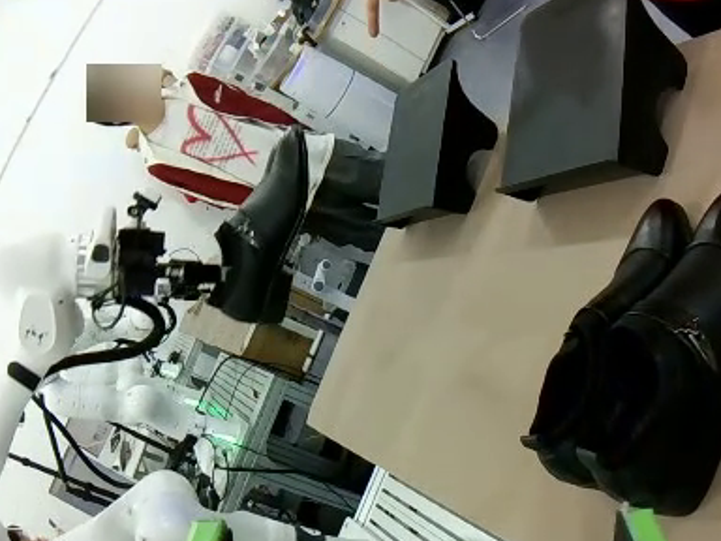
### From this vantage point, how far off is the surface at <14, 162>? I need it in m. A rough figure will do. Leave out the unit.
4.3

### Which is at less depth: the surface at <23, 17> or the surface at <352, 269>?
surface at <352, 269>

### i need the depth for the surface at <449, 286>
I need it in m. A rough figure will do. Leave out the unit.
1.0

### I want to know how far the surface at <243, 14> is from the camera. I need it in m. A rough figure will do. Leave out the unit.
4.8

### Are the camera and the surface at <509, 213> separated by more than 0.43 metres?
Yes.

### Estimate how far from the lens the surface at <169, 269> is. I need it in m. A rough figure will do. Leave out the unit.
0.9

